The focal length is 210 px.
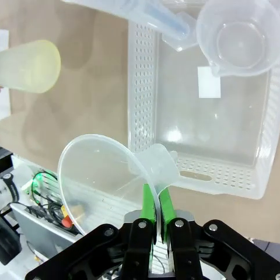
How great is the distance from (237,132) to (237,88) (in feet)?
0.235

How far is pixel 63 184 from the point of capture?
18.7 cm

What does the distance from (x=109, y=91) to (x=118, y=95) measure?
0.020 m

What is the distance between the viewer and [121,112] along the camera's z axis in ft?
1.330

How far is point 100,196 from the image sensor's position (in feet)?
0.629

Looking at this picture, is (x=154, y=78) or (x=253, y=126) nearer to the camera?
(x=253, y=126)

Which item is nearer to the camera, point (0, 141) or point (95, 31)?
point (95, 31)

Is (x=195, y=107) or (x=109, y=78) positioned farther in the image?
(x=109, y=78)

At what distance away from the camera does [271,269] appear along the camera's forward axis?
63mm

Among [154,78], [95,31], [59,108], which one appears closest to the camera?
[154,78]

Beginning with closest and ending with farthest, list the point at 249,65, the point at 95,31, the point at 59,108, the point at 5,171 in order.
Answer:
the point at 249,65 < the point at 95,31 < the point at 59,108 < the point at 5,171

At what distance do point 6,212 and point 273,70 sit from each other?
3315 mm

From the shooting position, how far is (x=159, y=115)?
14.69 inches

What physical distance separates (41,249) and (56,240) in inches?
10.92

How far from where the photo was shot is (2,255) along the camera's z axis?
192.0 centimetres

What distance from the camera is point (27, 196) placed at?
805 mm

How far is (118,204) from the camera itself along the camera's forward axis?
7.36 inches

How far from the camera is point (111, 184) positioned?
188mm

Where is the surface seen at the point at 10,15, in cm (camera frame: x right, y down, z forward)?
(-39.4, -37.5, 46.8)

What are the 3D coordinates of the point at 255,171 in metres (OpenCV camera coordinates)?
(0.192, 0.052, 0.312)

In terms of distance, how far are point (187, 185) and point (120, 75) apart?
0.231 m

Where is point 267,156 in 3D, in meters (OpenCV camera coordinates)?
(0.174, 0.022, 0.252)

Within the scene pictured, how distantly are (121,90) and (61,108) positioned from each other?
172 millimetres
